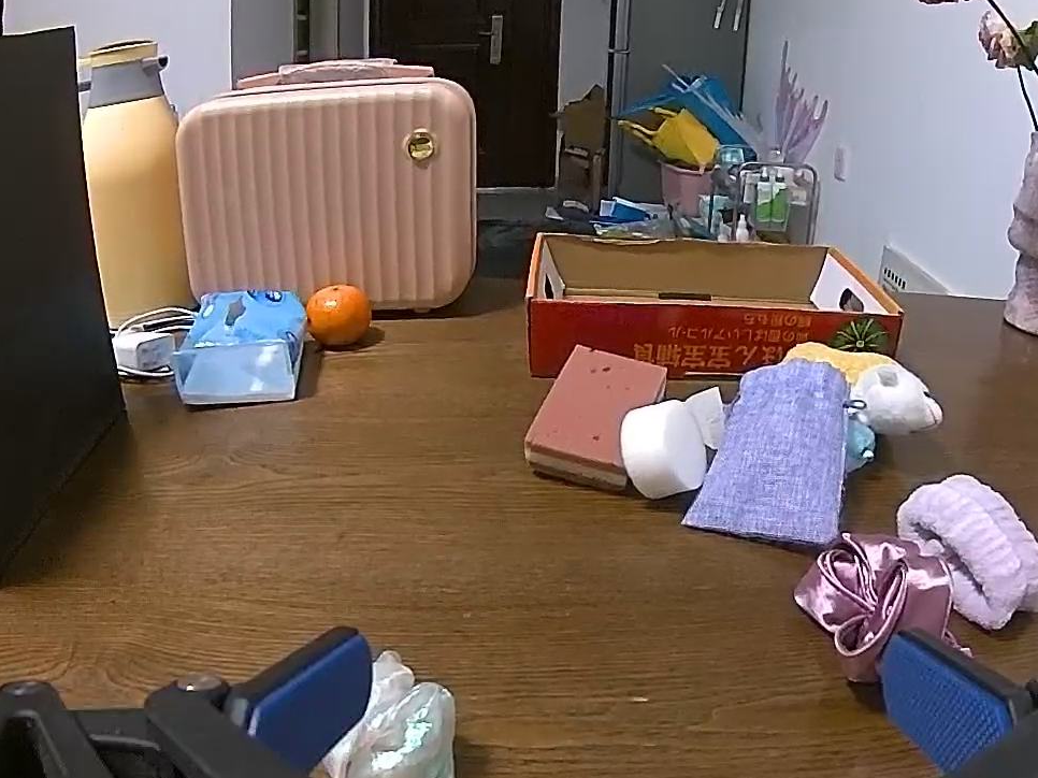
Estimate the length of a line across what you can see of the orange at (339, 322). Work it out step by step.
Real size ≈ 6.1 cm
Edge pixels: (336, 283), (342, 348)
Size in pixels = √((342 - 336)² + (348 - 283)²) = 65 px
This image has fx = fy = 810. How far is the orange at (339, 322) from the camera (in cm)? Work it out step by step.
Distance = focal length · real size / size in pixels = 810 · 6.1 / 65 = 76.0 cm
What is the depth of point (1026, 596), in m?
0.417
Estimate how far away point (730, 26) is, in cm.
301.4
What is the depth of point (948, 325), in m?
0.882
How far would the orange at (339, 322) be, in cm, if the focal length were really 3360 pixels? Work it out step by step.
Distance = focal length · real size / size in pixels = 3360 · 6.1 / 65 = 315.3 cm
